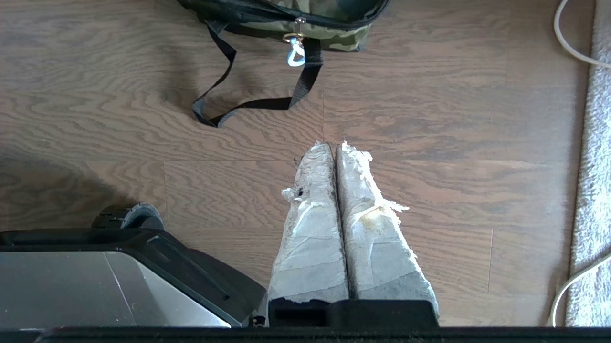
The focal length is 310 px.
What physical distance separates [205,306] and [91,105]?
1.496ft

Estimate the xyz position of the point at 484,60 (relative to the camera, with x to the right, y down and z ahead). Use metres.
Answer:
(0.307, -0.196, 0.526)

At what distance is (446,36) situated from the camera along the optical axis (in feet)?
1.72

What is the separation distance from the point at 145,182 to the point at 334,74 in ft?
1.34

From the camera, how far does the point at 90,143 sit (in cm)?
58.0

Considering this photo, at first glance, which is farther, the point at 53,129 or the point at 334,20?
the point at 53,129

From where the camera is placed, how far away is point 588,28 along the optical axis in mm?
512

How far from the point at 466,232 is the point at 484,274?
0.09 m

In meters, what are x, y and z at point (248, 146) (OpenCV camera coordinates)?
(-0.106, -0.050, 0.565)

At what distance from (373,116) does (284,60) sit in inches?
7.36

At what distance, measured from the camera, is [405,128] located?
0.55 m

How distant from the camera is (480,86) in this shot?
0.53 metres

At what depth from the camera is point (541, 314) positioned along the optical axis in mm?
585

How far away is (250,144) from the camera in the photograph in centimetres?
56.5

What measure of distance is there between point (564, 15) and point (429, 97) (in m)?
0.26

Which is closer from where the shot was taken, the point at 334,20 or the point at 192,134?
the point at 334,20

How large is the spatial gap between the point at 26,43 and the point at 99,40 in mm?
138

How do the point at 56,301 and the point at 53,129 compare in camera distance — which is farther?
the point at 53,129

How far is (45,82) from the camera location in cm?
56.8

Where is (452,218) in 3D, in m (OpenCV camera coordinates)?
(0.269, 0.084, 0.566)

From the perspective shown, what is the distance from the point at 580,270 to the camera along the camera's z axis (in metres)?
0.57
